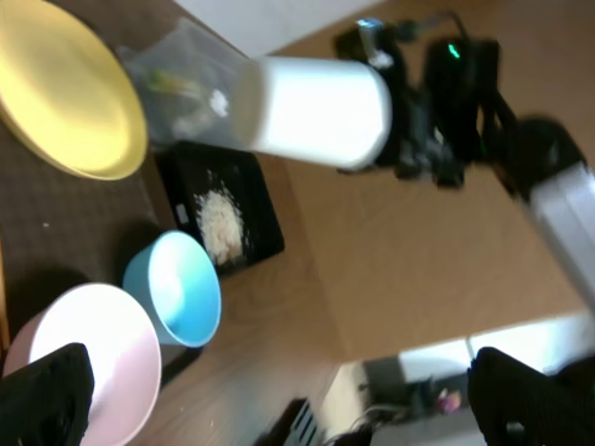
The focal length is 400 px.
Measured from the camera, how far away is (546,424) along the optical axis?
0.071m

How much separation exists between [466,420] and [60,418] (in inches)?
16.72

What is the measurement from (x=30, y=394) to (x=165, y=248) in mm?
366

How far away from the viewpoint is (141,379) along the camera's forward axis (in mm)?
330

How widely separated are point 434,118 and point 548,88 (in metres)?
0.564

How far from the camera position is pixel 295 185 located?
1013 mm

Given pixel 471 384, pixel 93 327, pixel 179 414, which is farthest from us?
pixel 179 414

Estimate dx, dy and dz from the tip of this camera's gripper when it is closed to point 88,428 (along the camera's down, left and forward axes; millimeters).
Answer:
(122, 154, 202)

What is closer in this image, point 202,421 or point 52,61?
point 52,61

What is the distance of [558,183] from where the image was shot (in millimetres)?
347

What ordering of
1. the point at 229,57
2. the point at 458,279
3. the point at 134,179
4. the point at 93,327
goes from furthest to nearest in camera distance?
the point at 458,279 → the point at 229,57 → the point at 134,179 → the point at 93,327

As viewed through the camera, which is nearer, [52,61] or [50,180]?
[50,180]

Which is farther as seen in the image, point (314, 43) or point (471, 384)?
point (314, 43)

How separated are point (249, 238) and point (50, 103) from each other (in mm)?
378

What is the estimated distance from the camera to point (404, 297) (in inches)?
37.18

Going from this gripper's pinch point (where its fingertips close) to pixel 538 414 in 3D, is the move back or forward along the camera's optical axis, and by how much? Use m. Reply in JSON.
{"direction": "back", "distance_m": 0.023}

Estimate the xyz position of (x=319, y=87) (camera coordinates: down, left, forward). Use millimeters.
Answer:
(-85, -13, 253)

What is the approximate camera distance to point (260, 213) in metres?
0.734

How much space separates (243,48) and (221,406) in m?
0.726

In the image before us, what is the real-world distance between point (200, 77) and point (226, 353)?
13.96 inches

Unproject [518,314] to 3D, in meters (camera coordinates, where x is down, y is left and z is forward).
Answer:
(0.195, -0.473, 0.875)

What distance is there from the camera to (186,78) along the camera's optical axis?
0.488m

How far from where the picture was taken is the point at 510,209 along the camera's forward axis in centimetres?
87.1

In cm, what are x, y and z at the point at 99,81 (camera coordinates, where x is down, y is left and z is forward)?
(-15.9, 22.1, 44.0)

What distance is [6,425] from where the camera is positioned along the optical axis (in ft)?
0.213

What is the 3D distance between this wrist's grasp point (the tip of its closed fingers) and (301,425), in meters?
0.622

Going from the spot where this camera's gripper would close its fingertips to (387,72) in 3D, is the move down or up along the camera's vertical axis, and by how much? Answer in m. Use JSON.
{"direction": "up", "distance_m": 0.160}
